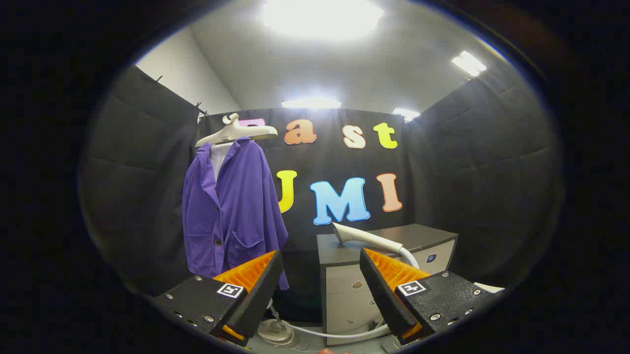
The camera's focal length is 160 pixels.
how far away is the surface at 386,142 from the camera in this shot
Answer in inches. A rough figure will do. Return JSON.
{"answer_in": 44}
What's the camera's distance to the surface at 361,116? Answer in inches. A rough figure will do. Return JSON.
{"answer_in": 46}
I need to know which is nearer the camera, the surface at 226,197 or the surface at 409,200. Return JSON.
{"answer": "surface at 226,197"}
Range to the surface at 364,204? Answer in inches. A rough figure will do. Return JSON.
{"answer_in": 39}
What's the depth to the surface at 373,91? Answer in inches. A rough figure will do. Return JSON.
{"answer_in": 93}
